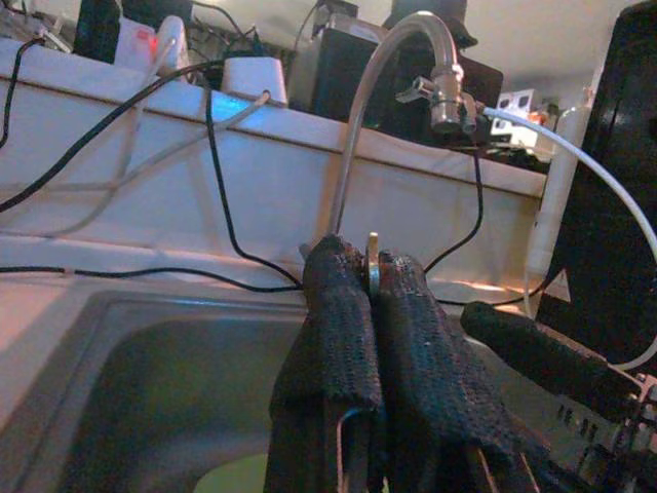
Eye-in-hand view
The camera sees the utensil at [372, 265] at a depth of 87 millimeters.
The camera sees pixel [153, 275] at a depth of 503 millimeters.
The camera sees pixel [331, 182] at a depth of 554 millimeters.
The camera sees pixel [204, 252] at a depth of 530 millimeters.
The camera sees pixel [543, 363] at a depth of 191 millimeters.
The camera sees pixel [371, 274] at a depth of 85 millimeters.
